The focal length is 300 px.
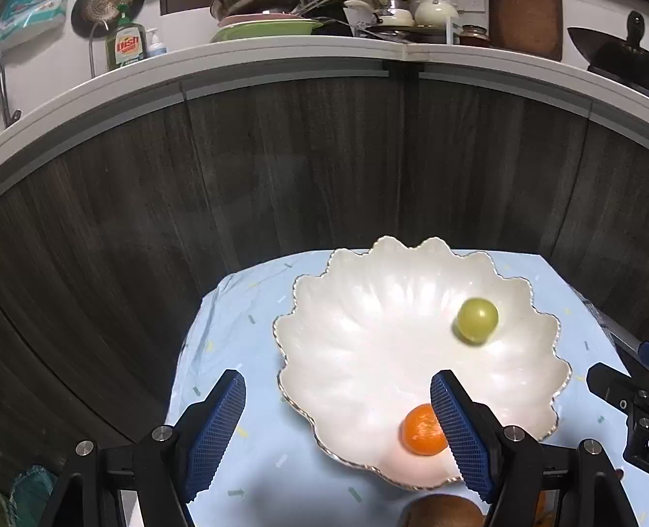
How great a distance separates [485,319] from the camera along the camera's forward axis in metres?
0.272

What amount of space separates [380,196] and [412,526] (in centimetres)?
63.0

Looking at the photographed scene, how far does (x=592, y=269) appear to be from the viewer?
359 mm

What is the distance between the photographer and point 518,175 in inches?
16.97

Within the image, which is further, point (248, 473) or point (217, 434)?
point (248, 473)

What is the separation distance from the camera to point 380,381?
0.274 meters

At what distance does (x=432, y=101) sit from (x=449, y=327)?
0.451 m

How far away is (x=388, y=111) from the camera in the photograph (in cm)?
55.9

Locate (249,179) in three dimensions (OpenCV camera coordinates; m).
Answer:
(-0.120, -0.137, 0.458)

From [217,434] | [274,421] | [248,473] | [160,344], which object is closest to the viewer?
[217,434]

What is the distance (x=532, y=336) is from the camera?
0.835 feet

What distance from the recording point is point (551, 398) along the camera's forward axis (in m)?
0.181

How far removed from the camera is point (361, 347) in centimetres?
30.9

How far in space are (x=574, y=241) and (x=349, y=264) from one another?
15.85 inches

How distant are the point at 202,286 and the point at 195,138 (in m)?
0.247

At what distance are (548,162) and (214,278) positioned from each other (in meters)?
0.605

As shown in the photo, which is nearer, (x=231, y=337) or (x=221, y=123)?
(x=231, y=337)

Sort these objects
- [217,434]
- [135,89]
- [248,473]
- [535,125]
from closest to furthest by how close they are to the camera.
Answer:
[217,434] → [248,473] → [135,89] → [535,125]

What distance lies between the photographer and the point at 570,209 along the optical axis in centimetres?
36.7

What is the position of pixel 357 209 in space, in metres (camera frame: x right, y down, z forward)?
(0.070, -0.118, 0.641)

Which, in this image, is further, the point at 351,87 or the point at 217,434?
the point at 351,87

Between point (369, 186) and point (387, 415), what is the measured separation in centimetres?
49.7

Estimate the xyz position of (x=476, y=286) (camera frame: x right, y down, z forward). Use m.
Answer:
(0.182, 0.024, 0.325)
